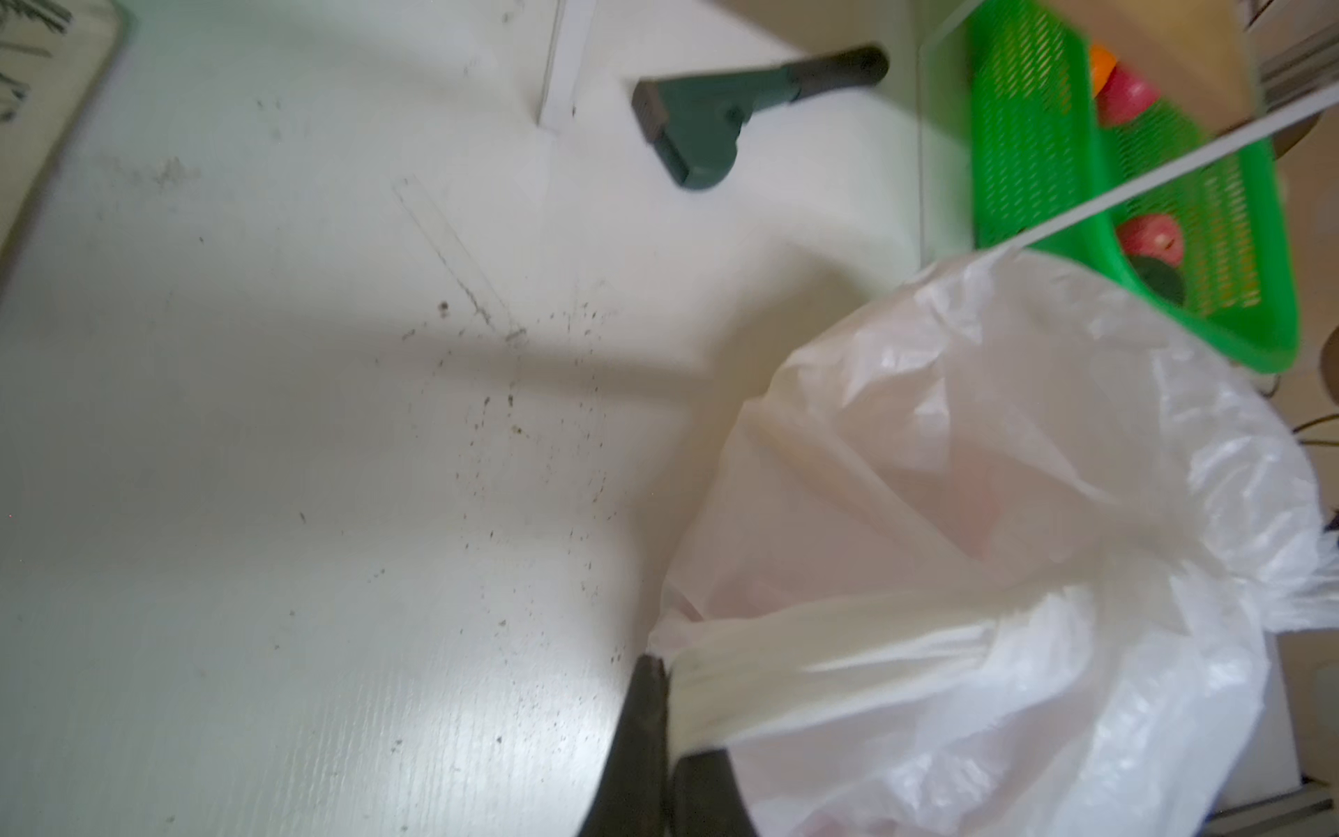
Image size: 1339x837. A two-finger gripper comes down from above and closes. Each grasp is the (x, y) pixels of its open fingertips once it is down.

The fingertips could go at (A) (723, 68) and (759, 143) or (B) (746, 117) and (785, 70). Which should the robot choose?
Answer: A

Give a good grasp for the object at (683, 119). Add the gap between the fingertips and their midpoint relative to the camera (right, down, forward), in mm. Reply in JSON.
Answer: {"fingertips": [[761, 59], [789, 121]], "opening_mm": 43, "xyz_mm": [72, -208, 315]}

